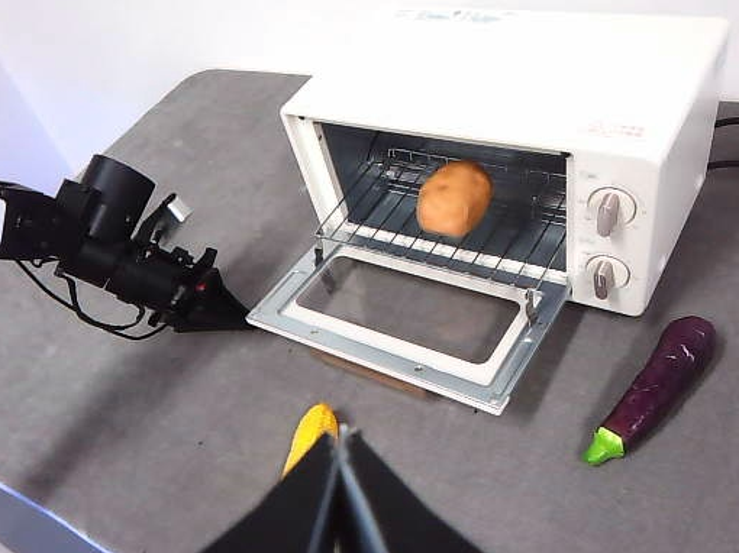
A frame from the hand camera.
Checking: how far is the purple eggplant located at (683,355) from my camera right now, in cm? 55.0 cm
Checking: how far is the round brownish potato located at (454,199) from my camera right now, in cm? 60.8 cm
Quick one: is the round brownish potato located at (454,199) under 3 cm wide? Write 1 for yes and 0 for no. 0
